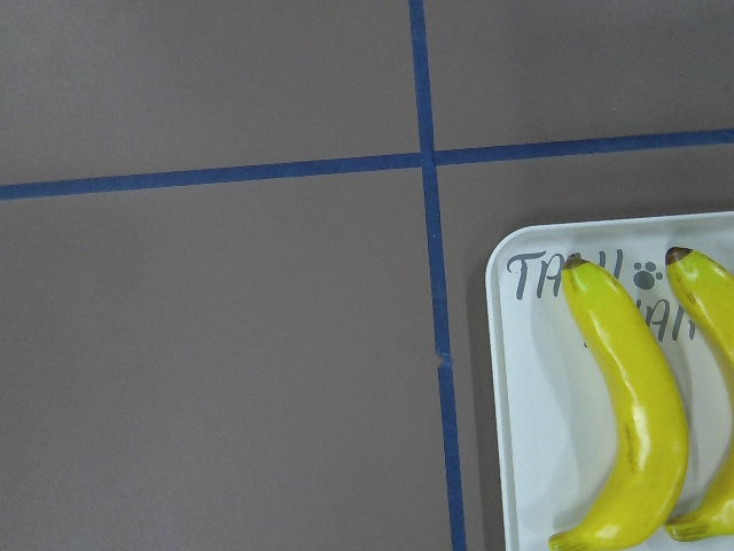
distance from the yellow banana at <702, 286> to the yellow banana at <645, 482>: 0.128 m
